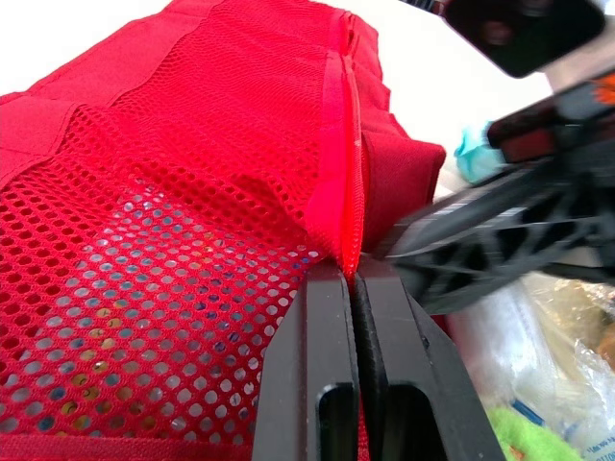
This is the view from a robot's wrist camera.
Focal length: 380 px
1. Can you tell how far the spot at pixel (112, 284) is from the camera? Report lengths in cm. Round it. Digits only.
10
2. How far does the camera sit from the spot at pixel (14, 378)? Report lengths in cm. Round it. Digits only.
8
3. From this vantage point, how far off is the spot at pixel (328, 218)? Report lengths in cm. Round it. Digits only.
10
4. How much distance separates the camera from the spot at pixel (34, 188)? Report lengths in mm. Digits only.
111
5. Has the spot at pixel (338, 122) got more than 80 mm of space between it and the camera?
Yes.
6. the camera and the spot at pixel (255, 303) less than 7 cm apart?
No.
